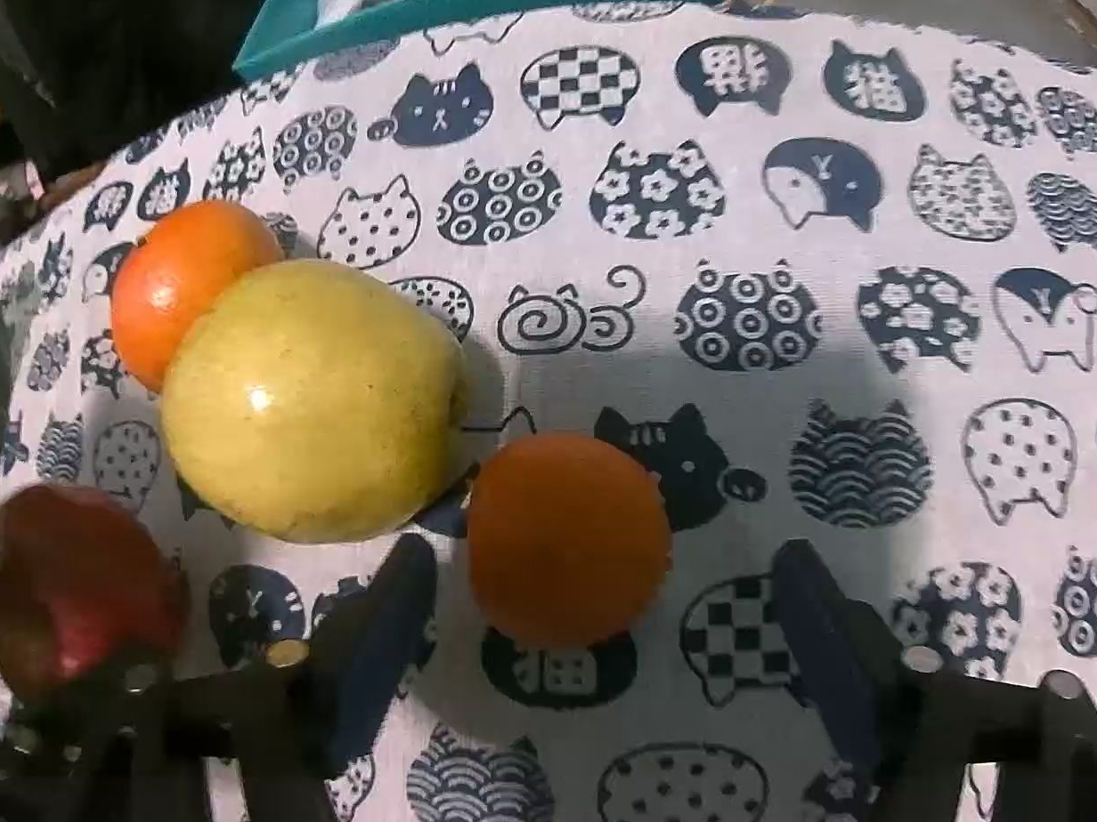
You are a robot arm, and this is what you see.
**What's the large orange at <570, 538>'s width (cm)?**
About 4.1 centimetres.

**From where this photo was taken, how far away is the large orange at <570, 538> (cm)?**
About 10.1 centimetres.

